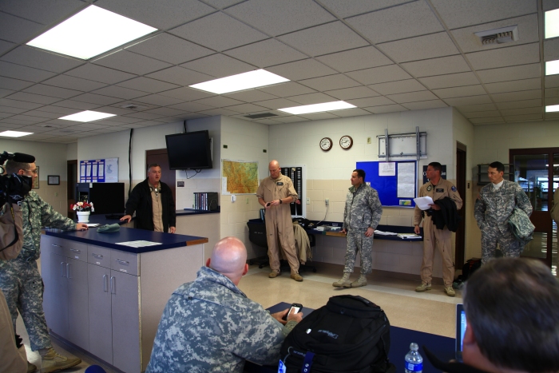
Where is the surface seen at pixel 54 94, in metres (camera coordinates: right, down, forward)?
(-2.86, -1.17, 4.78)

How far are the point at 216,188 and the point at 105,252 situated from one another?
130 inches

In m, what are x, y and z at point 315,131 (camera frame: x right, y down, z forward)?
(0.62, -0.96, 6.56)

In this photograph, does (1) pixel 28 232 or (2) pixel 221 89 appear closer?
(1) pixel 28 232

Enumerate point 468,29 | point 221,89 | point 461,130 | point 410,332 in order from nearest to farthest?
point 410,332 < point 468,29 < point 221,89 < point 461,130

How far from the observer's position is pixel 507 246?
4.58m

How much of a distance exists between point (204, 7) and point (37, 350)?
115 inches

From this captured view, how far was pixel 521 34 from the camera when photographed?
9.41ft

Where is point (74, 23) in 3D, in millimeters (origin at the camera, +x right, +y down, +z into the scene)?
(-1490, -1185, 2736)

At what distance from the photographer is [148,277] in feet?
9.08

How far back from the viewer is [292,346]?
1329mm

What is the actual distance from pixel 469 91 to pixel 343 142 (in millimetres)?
2148

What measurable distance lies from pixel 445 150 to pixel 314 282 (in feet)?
8.83

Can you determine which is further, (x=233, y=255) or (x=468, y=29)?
(x=468, y=29)

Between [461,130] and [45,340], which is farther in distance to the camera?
[461,130]

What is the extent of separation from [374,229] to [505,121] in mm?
3260

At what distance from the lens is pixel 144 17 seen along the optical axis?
259 cm

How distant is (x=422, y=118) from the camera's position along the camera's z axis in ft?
18.3

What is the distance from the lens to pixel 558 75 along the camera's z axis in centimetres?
388

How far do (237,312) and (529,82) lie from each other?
428 cm

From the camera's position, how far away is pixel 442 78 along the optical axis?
13.2ft

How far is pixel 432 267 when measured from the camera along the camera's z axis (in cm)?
521

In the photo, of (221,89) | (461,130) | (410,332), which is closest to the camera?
(410,332)
